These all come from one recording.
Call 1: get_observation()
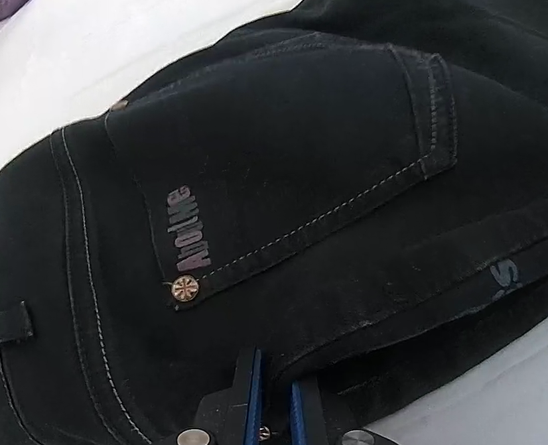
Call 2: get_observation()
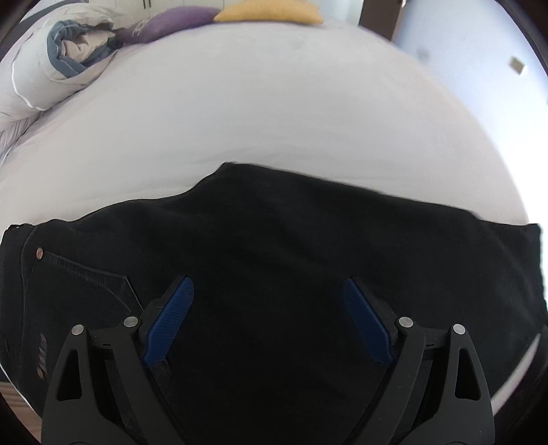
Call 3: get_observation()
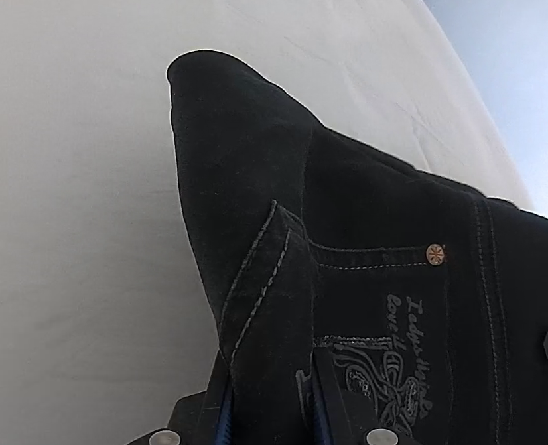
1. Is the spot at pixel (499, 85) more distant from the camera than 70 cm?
yes
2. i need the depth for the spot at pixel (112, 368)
22.6 cm
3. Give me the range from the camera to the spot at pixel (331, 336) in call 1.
11.1 cm
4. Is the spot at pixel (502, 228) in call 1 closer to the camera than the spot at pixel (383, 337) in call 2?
no
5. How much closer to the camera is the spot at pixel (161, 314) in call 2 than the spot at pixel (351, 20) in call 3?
54.2 cm
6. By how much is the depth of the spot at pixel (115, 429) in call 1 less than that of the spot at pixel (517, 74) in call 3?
133.2 cm
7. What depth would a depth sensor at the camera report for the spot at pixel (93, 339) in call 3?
22.9 cm
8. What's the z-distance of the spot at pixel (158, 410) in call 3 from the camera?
22.7 cm
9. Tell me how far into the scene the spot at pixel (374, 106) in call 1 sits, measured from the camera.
13.6 cm
